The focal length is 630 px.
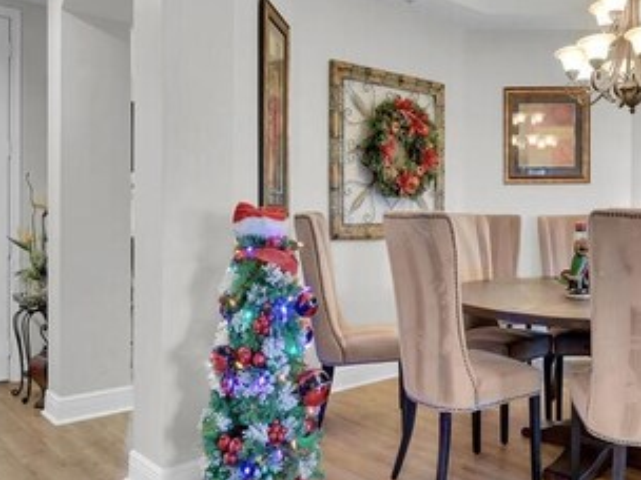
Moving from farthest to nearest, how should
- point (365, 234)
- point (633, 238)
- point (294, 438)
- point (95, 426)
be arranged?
point (365, 234)
point (95, 426)
point (294, 438)
point (633, 238)

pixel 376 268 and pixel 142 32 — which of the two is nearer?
pixel 142 32

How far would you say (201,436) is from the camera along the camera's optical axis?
2.61 meters

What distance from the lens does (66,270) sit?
3647 millimetres

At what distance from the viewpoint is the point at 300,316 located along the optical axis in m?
2.40

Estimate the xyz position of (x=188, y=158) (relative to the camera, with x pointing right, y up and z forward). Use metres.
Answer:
(-0.49, 0.32, 2.57)

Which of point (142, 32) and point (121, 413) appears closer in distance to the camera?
point (142, 32)

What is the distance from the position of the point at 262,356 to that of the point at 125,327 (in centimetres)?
177

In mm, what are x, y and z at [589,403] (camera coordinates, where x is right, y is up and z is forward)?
(926, -563, 2057)

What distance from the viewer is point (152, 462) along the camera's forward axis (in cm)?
267

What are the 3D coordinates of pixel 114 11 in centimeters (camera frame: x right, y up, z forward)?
(-109, 125, 362)

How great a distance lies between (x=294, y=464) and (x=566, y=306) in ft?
3.86

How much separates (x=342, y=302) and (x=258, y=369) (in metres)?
1.90

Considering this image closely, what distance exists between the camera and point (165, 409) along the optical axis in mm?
2619

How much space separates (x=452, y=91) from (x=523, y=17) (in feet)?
2.41

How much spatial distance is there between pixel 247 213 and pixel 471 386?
3.44 feet

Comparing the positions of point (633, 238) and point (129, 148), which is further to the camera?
point (129, 148)

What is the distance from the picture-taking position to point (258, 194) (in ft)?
9.61

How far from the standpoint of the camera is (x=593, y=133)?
14.6 feet

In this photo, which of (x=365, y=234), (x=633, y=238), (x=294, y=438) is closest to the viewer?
(x=633, y=238)

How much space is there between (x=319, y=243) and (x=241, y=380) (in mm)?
911

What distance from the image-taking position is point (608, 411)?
1.97 metres

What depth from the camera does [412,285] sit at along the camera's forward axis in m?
2.42
